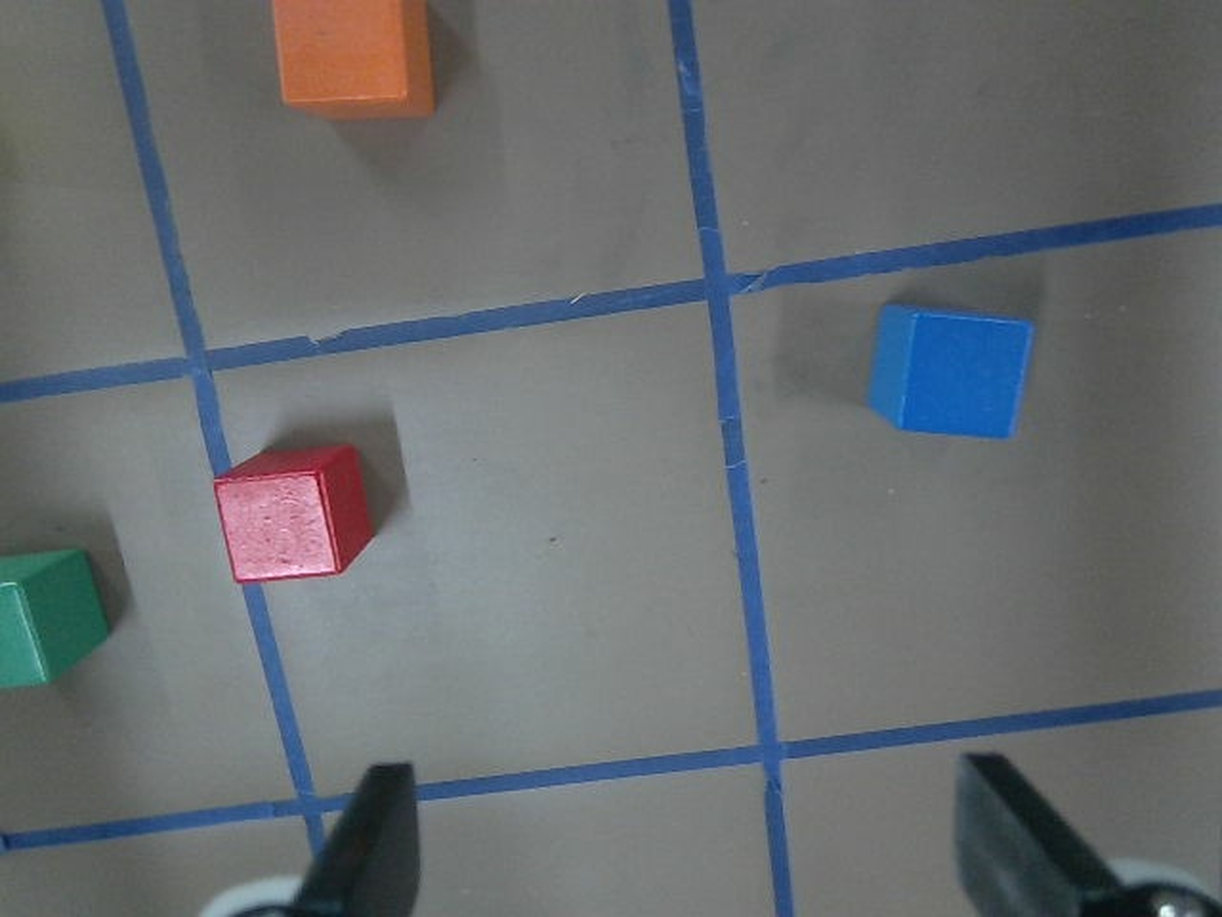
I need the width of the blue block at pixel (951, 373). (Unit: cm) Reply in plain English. The width across the blue block at pixel (951, 373) works out to 6.6 centimetres.
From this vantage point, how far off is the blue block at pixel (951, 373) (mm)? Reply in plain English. The distance from the camera to the blue block at pixel (951, 373) is 364 millimetres.
